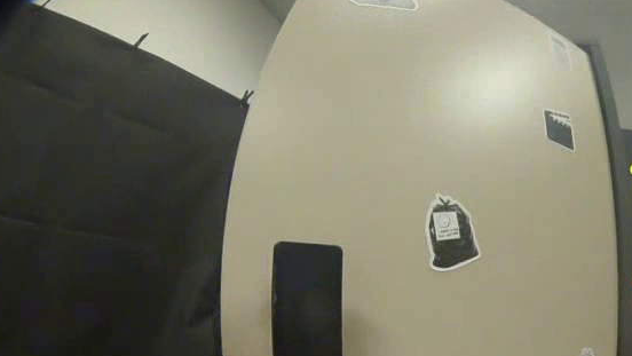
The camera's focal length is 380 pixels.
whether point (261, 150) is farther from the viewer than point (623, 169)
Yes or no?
No.

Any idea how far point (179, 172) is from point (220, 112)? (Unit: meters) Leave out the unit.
0.46

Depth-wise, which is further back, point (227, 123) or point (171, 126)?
point (227, 123)

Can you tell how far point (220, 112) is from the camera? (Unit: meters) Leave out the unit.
1.81

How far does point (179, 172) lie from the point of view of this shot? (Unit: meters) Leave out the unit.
1.48

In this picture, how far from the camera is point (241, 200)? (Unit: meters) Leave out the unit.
0.18

